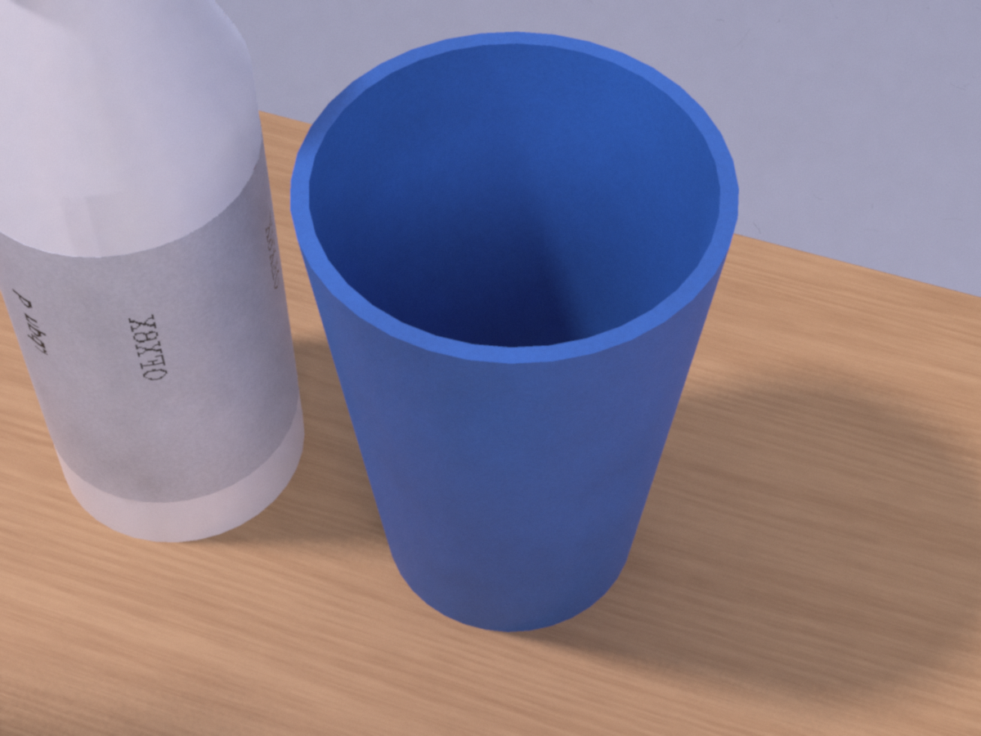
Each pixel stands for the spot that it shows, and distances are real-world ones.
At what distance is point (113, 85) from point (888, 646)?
18.5 centimetres

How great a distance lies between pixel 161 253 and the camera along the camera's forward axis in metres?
0.30

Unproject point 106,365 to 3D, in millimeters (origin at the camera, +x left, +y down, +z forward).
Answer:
(68, 0, 322)

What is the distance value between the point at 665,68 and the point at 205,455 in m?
1.09

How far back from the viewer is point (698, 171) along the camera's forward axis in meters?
0.30

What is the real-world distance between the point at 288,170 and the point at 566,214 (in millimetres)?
116

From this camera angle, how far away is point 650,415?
301 millimetres

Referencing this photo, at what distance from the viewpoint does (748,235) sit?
50.67 inches

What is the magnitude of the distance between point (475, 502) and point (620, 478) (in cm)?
2.6

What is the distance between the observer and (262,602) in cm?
36.1

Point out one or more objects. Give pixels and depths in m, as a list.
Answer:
- cup [512, 252]: 0.346 m

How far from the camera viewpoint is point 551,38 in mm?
311

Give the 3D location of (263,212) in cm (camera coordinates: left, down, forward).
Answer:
(4.0, -2.8, 32.0)

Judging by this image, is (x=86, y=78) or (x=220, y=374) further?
(x=220, y=374)

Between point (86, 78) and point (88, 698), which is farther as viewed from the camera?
point (88, 698)

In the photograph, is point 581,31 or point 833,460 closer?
point 833,460

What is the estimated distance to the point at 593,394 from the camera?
281mm

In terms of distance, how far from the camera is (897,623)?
0.36 meters
